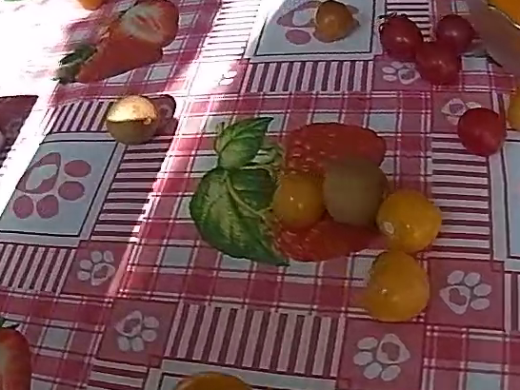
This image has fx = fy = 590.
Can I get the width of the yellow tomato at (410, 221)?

0.024 m

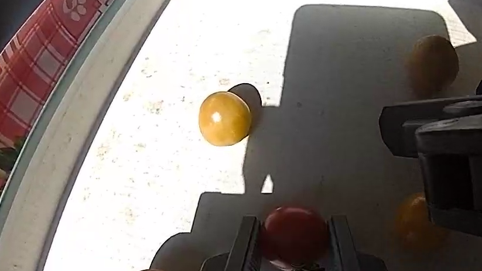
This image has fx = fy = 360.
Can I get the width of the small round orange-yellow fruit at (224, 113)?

0.021 m

